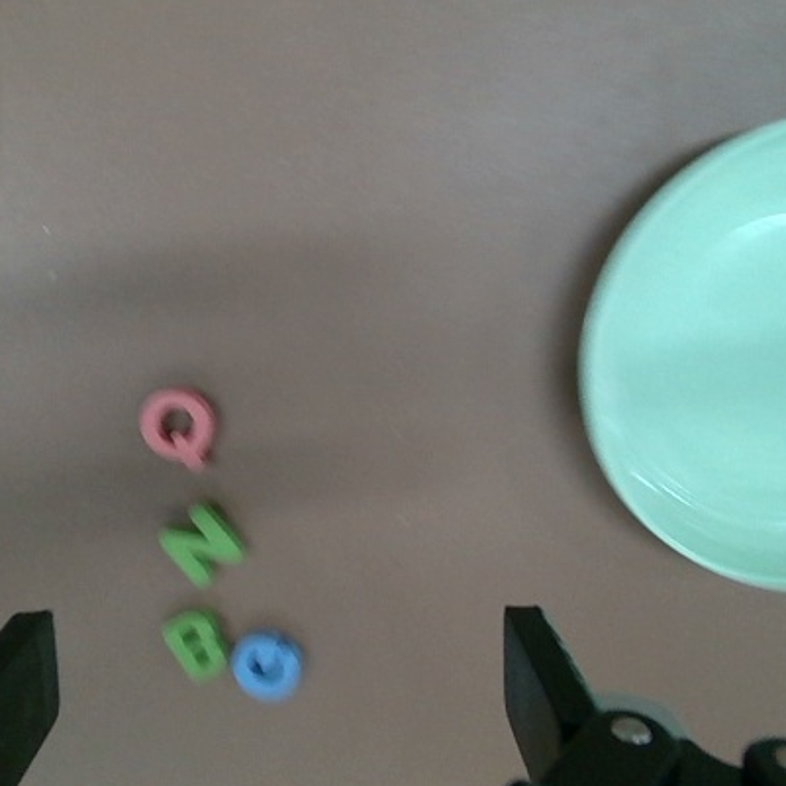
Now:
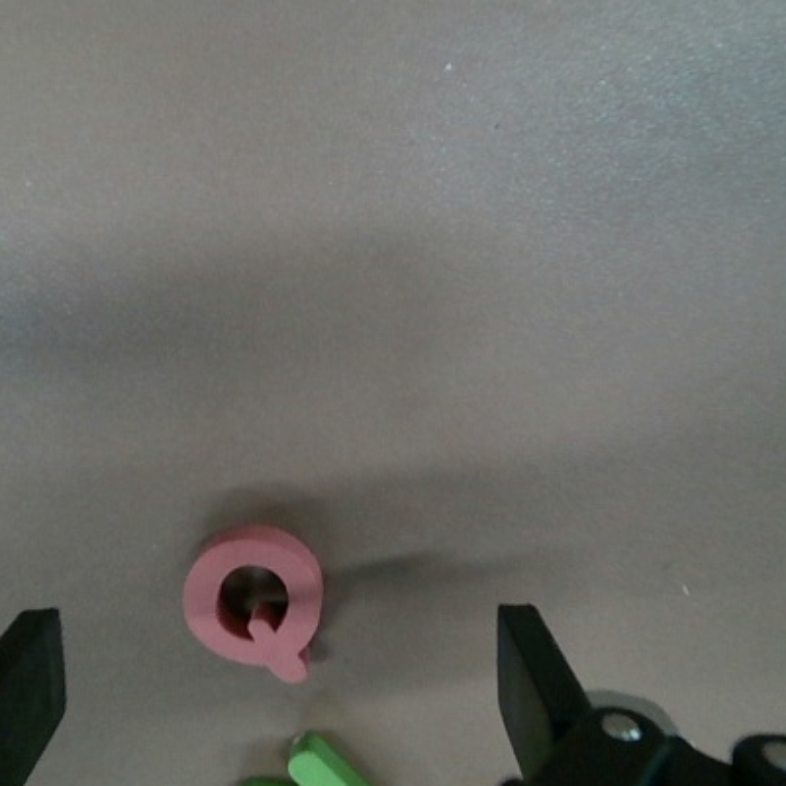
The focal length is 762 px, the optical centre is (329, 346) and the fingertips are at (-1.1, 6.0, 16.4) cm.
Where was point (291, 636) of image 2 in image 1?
[196, 447]
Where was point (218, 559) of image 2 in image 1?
[158, 400]
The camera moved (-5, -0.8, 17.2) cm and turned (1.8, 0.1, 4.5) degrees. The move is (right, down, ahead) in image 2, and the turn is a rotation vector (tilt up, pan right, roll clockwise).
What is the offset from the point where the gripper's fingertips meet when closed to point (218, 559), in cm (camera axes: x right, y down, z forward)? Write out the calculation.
In image 1: (158, 400)
Lens distortion: small
Without the rotation = (158, 400) rotated by (-1.8, -0.1, -4.5) degrees = (162, 437)
Shift in y = 437 - 559 = -122 px
Pixels from centre = 437 - 346 = 91 px
Depth = (focal length × move down - pixels from centre × move ahead) / shift = (762 × (-0.8) - 91 × 17.2) / (-122) = (-609.6 - 1565.2) / (-122) = -2174.8 / (-122) = 17.8 cm
Right of the camera = (x - centre x) × depth / focal length = (218 - 329) × 17.8 / 762 = -2.6 cm
Down from the camera = (y - centre y) × depth / focal length = (559 - 346) × 17.8 / 762 = 5.0 cm
From the fingertips = (right, down, depth) - fingertips = (-2.6, 5.0, 17.8) - (-1.1, 6.0, 16.4) = (-1.5, -1.0, 1.4) cm
Is that point where the fingertips would close? no
